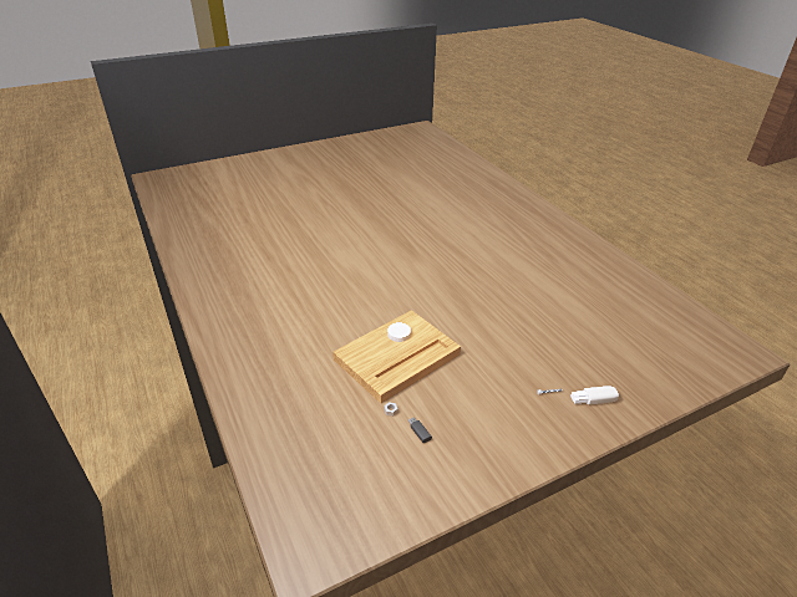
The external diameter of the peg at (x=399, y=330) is 27 mm.
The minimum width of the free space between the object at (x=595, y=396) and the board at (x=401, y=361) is 135 mm.
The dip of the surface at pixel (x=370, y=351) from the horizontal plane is 0 deg.
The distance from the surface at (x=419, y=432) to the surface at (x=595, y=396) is 198 mm.
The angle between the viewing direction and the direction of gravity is 52 deg.
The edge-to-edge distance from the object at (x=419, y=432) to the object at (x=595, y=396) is 164 mm.
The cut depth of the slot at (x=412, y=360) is 6 mm.
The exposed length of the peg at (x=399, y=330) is 7 mm.
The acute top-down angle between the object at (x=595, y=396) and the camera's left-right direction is 8 deg.
